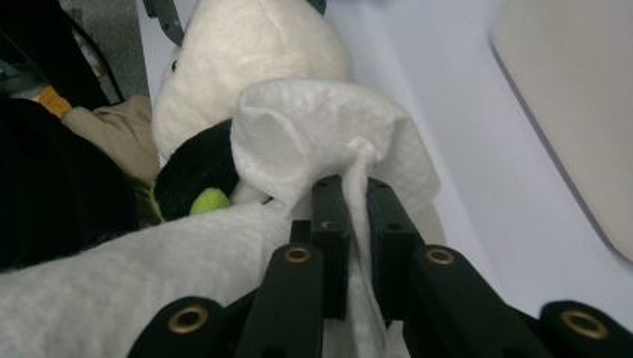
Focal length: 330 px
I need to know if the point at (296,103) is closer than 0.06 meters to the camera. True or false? false
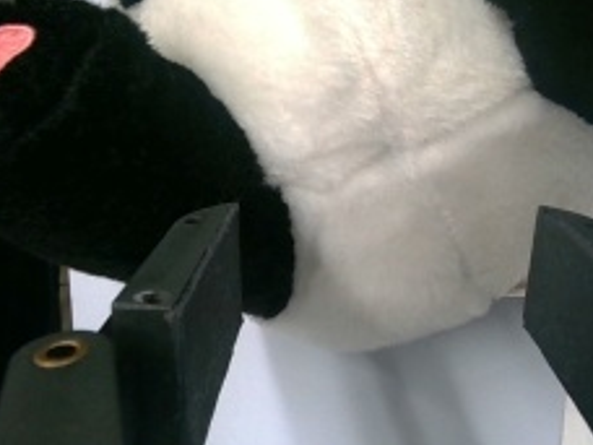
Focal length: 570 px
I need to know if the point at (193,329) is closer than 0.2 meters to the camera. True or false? true
